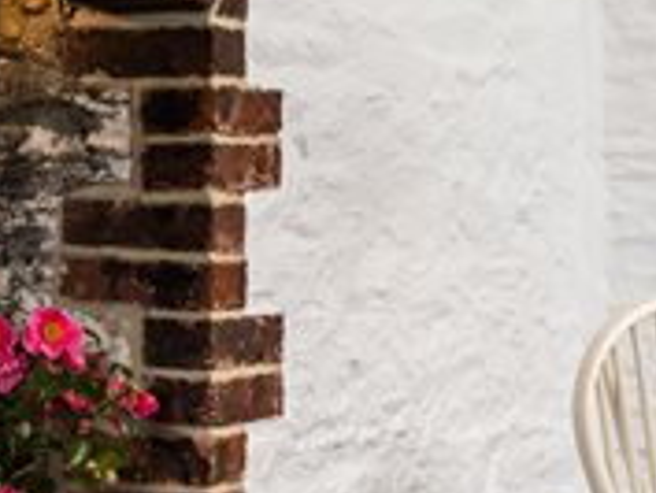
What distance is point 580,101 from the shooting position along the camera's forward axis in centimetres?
613

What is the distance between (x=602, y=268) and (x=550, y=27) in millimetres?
567

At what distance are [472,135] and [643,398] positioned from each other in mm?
767

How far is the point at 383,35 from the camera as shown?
527 centimetres

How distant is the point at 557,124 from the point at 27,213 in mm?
1501

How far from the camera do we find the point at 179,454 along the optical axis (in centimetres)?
473

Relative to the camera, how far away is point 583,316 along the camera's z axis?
6.15 m

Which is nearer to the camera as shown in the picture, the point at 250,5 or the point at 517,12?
the point at 250,5

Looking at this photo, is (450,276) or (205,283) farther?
(450,276)

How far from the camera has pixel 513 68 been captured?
229 inches

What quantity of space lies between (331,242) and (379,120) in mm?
286

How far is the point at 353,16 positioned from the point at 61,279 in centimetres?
72

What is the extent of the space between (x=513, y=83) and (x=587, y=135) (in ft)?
1.35

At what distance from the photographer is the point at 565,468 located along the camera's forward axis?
6.07 m

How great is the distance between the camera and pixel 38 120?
487 cm

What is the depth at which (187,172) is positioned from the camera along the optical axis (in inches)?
186

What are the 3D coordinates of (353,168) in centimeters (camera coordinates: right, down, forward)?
(4, -13, 517)

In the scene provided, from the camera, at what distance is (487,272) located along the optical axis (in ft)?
18.7

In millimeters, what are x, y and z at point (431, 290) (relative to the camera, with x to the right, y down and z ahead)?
(189, 81, 5480)

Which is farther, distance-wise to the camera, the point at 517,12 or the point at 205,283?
the point at 517,12

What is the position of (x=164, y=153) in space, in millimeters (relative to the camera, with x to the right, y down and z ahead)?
(-255, -145, 4737)
